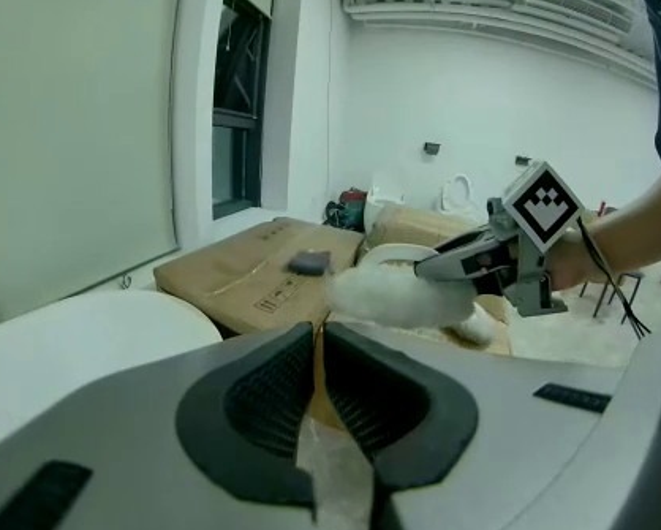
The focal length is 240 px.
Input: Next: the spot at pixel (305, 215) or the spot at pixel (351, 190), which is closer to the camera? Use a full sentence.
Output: When the spot at pixel (305, 215) and the spot at pixel (351, 190) are compared by distance to the camera, the closer is the spot at pixel (305, 215).
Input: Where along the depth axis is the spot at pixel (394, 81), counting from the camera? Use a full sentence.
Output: The spot at pixel (394, 81) sits 6.9 feet from the camera.
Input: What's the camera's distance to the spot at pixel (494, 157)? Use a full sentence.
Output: Relative to the camera, the spot at pixel (494, 157) sits at a depth of 7.3 feet.
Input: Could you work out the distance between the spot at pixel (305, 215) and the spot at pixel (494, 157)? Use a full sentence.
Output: Measured in 3D, the distance from the spot at pixel (305, 215) to the spot at pixel (494, 157) is 7.2 feet.
